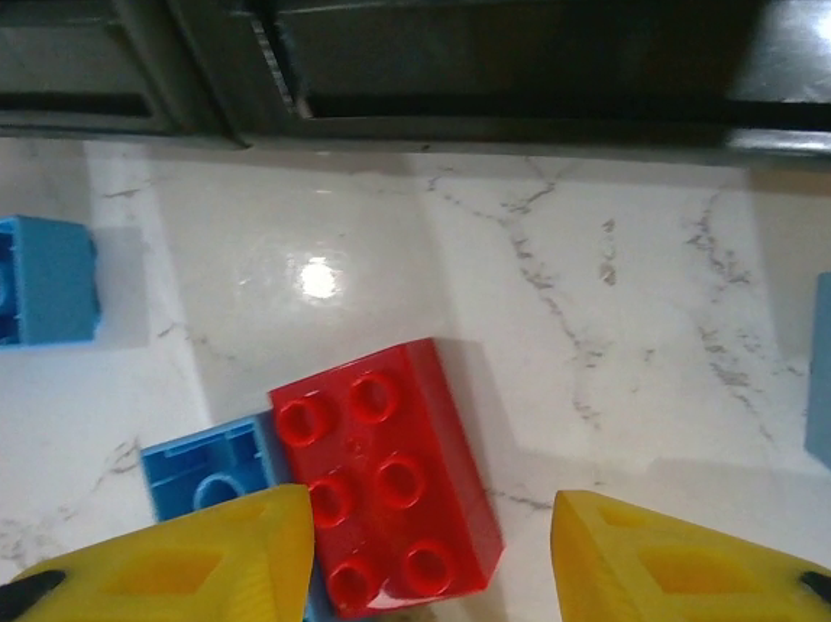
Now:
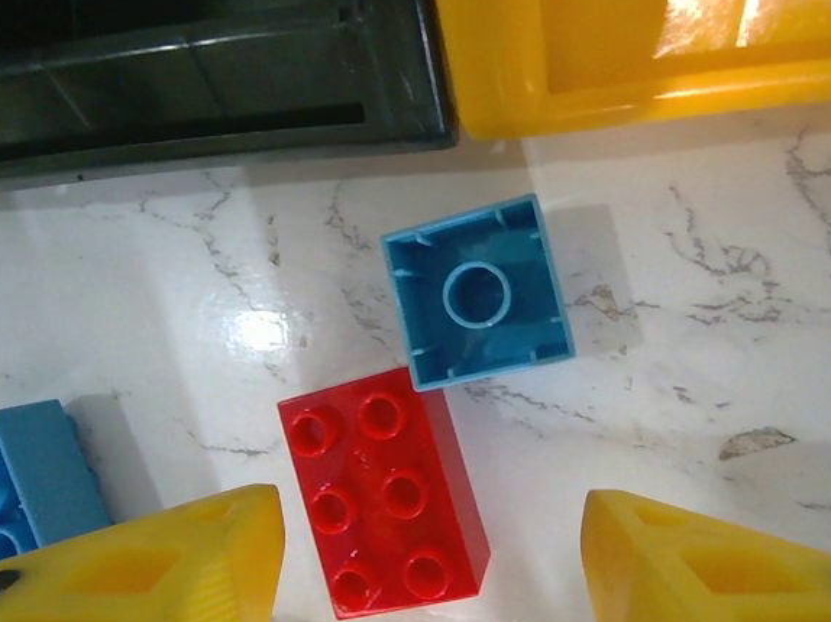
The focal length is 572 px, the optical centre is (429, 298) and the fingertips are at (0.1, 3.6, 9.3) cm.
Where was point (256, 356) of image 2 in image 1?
[564, 390]
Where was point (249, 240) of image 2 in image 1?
[575, 247]
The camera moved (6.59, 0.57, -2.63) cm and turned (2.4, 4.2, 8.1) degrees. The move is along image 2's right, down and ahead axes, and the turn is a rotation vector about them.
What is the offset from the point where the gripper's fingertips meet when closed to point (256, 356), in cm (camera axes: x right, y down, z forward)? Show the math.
Same point in image 1: (564, 390)
Lens distortion: small
Corrected for the turn = (564, 390) rotated by (-2.4, -4.2, -8.1) degrees = (534, 396)
Shift in x = 534 − 256 = 278 px
Pixels from centre = 534 − 429 = 105 px
Depth = (focal length × move right − pixels from centre × move ahead) / shift = (572 × 6.59 − 105 × (-2.63)) / 278 = (3769.48 − (-276.15)) / 278 = 4045.63 / 278 = 14.6 cm
Right of the camera = (x − centre x) × depth / focal length = (256 − 429) × 14.6 / 572 = -4.4 cm
Down from the camera = (y − centre y) × depth / focal length = (356 − 298) × 14.6 / 572 = 1.5 cm
Offset = (right, down, depth) − fingertips = (-4.4, 1.5, 14.6) − (0.1, 3.6, 9.3) = (-4.5, -2.1, 5.3) cm
Between the fingers? no
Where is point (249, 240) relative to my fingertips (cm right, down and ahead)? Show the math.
Same point in image 1: (575, 247)
Lens distortion: small
Corrected for the turn = (575, 247) rotated by (-2.4, -4.2, -8.1) degrees = (524, 255)
Shift in x = 524 − 249 = 275 px
Pixels from centre = 524 − 429 = 95 px
Depth = (focal length × move right − pixels from centre × move ahead) / shift = (572 × 6.59 − 95 × (-2.63)) / 275 = (3769.48 − (-249.85)) / 275 = 4019.33 / 275 = 14.6 cm
Right of the camera = (x − centre x) × depth / focal length = (249 − 429) × 14.6 / 572 = -4.6 cm
Down from the camera = (y − centre y) × depth / focal length = (240 − 298) × 14.6 / 572 = -1.5 cm
Offset = (right, down, depth) − fingertips = (-4.6, -1.5, 14.6) − (0.1, 3.6, 9.3) = (-4.7, -5.1, 5.3) cm
Between the fingers? no
